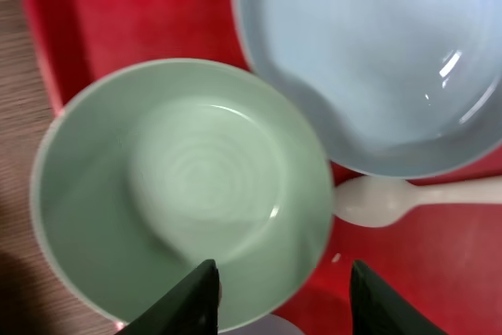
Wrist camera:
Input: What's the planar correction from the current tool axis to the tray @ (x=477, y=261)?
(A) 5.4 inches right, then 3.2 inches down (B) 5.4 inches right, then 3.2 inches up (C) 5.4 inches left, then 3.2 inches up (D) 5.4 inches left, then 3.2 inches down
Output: A
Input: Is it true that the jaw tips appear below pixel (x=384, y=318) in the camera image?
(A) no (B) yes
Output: A
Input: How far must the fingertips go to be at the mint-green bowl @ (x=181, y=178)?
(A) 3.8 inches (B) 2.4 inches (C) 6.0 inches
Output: A
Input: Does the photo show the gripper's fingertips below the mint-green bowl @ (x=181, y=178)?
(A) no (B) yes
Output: B
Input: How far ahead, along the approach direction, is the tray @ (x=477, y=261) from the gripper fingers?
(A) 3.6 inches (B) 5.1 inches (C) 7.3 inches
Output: A
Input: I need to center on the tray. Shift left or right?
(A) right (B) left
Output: A
